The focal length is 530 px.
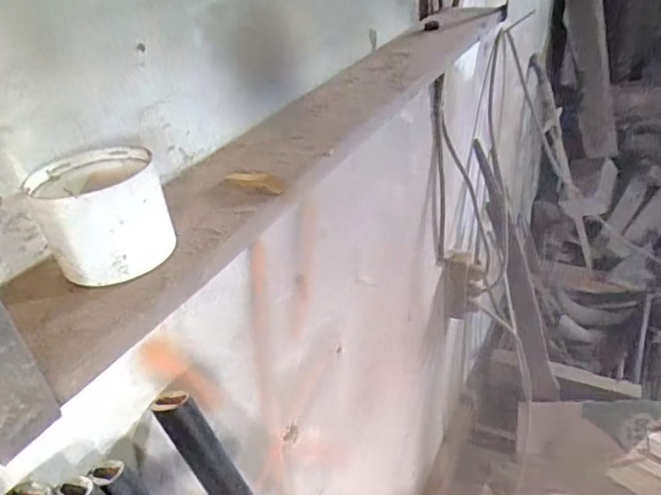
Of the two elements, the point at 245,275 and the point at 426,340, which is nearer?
the point at 245,275

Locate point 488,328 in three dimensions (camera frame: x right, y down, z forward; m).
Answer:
(0.448, 0.230, 1.514)

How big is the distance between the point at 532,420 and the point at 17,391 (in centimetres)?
148.9

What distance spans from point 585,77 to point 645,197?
558mm

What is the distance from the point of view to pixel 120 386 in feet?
1.283

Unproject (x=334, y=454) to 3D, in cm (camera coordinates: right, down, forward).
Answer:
(0.6, 30.5, 78.3)

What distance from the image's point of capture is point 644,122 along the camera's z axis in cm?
243.6

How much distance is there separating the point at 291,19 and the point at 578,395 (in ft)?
4.159

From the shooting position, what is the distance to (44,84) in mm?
305

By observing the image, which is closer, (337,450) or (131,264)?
(131,264)

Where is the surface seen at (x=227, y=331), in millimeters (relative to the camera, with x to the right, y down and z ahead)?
(-95, 78, 495)

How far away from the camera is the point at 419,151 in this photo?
0.850 metres

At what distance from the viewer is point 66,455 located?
359mm

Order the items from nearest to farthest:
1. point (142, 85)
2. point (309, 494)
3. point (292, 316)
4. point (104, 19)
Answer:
point (104, 19) → point (142, 85) → point (292, 316) → point (309, 494)

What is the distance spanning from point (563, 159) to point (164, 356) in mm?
1912

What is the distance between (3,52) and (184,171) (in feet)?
0.452

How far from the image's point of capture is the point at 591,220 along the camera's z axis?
81.56 inches

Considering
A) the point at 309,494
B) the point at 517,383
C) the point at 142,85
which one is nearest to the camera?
the point at 142,85

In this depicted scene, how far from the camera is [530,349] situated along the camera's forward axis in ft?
5.799

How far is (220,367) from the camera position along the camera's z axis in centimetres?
49.6

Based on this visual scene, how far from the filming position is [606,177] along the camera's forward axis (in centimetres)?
213.7

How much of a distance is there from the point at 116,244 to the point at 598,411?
1485mm

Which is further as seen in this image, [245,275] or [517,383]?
[517,383]
